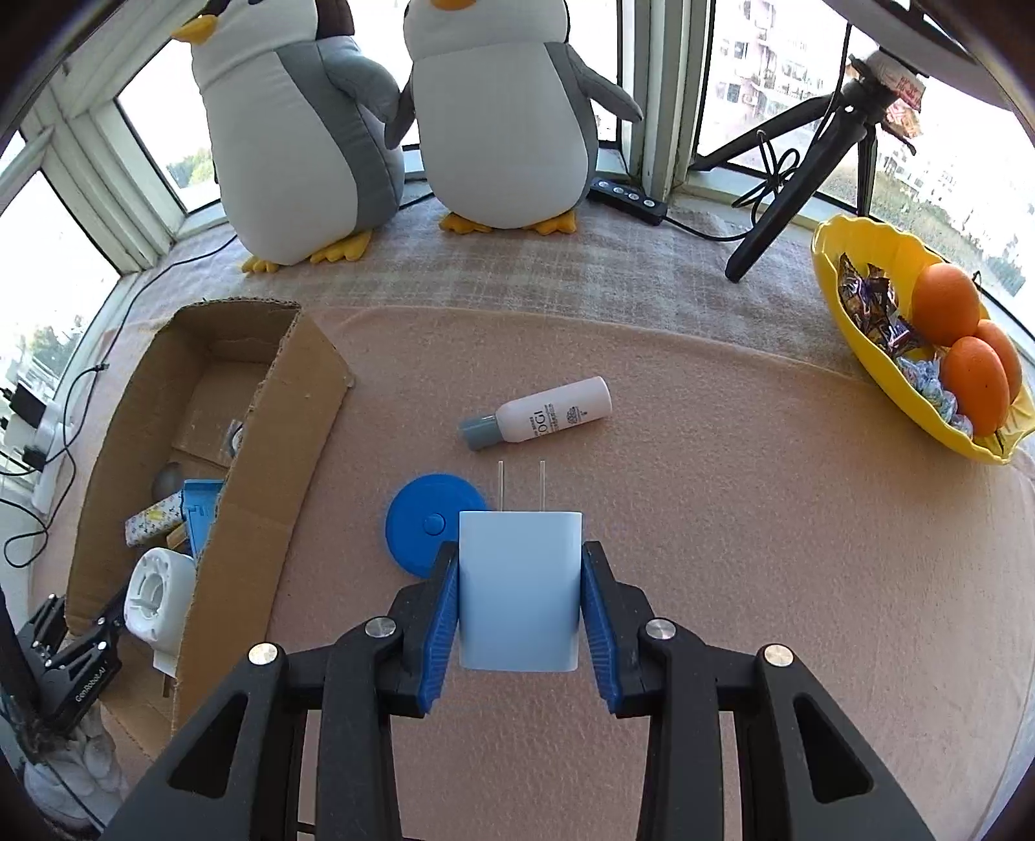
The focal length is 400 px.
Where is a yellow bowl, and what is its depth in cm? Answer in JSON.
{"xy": [832, 243], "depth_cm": 19.0}
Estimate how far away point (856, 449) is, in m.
0.176
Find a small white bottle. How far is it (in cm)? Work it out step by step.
Location: (555, 410)
Opposite edges: (464, 436), (609, 394)
Apparent size = √((609 - 464)² + (436 - 394)²) = 151 px
Actual size ≈ 7.2 cm
Distance = focal length × actual size / apparent size = 400 × 7.2 / 151 = 19.1 cm
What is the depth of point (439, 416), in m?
0.211
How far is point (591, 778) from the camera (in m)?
0.133
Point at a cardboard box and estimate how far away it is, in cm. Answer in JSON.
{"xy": [257, 363], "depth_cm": 23.9}
